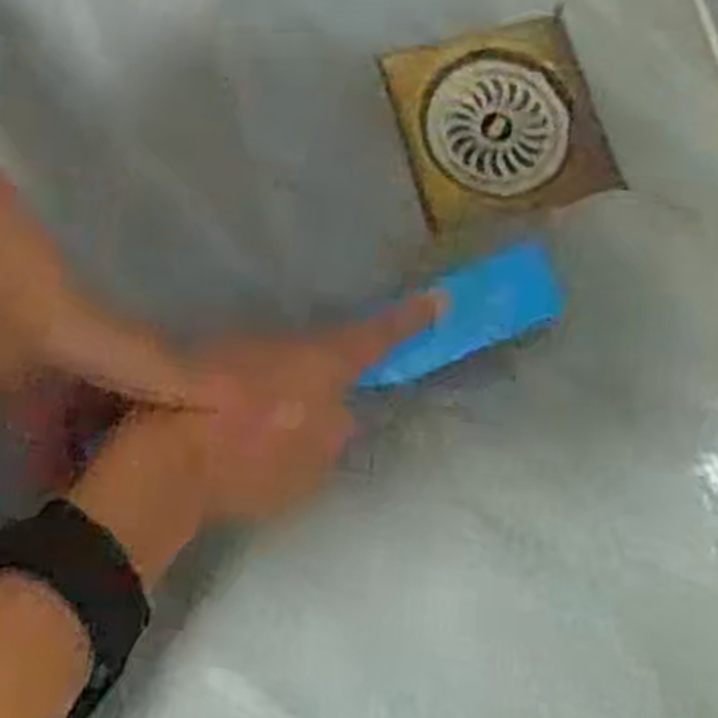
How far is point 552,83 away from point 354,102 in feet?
0.347

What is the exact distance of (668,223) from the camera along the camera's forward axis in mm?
549

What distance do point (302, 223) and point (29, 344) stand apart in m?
0.185

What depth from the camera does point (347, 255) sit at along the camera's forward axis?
1.725ft

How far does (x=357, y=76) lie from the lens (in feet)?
1.811

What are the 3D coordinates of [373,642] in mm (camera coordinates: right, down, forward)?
(5, 125, 510)

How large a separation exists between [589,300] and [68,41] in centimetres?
29.5

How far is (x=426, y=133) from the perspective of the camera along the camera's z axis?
55.5 cm

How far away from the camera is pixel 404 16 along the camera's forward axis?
22.00 inches

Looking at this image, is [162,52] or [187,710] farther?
[162,52]

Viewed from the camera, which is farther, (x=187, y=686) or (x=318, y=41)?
(x=318, y=41)

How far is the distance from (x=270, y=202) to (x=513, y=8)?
0.560 feet

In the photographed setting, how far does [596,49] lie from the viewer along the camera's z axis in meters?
0.570

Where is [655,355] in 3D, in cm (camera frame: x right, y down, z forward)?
(13.8, -0.4, 52.7)

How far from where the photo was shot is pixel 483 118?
560mm

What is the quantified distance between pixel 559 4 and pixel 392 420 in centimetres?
24.2

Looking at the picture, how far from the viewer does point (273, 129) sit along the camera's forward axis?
542mm

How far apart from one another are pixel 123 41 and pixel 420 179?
17.1 cm

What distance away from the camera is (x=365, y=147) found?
545 millimetres

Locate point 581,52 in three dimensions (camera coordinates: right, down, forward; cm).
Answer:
(11.8, -16.3, 57.0)
